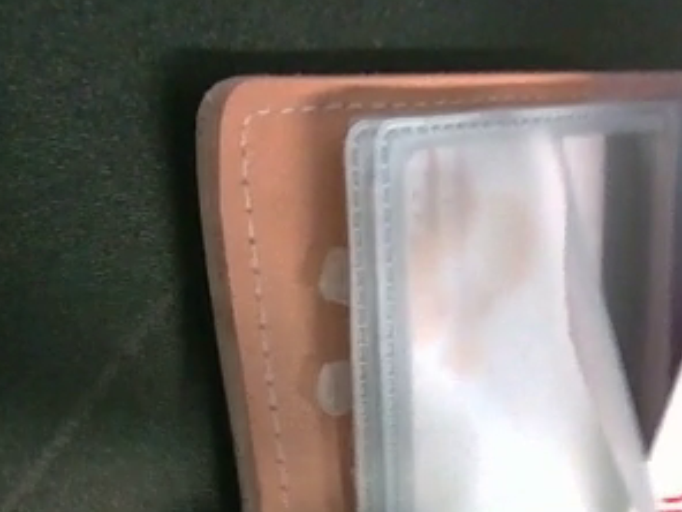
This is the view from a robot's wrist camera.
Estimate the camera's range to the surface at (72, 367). 3.5 inches
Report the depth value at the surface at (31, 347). 3.4 inches
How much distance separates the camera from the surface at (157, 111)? 3.6 inches
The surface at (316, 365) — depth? 3.9 inches
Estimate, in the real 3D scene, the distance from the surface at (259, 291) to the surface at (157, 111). 0.8 inches
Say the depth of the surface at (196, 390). 3.8 inches
